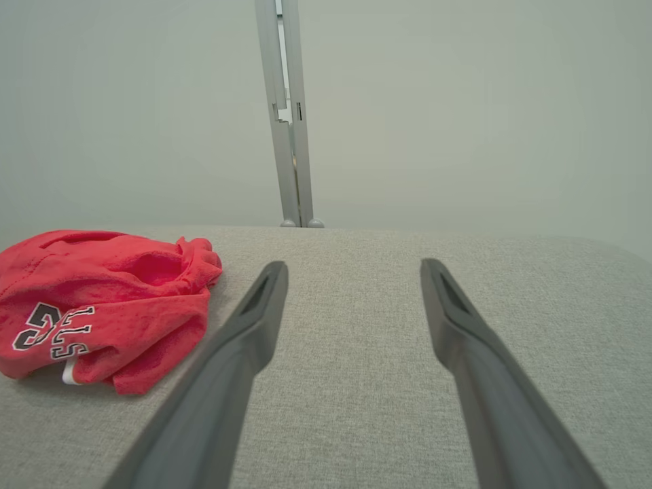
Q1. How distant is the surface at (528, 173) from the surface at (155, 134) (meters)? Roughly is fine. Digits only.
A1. 0.82

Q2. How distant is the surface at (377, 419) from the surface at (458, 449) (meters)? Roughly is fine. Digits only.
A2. 0.05

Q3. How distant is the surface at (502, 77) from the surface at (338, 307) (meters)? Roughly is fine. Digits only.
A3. 0.57

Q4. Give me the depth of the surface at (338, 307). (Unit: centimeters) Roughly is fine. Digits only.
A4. 31

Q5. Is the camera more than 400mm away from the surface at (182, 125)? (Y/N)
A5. Y

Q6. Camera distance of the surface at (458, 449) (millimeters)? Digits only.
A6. 199

